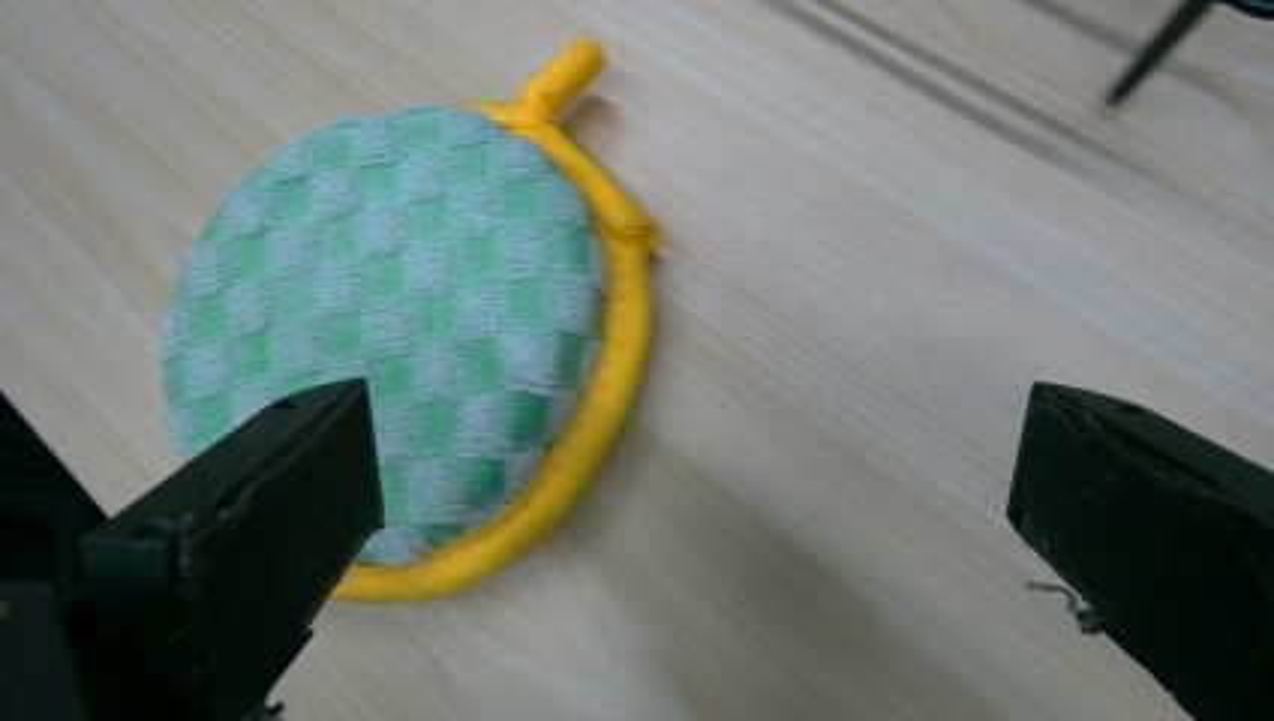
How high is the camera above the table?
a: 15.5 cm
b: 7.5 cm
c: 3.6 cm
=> a
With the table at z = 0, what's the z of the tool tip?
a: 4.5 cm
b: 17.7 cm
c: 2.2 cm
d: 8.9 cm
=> a
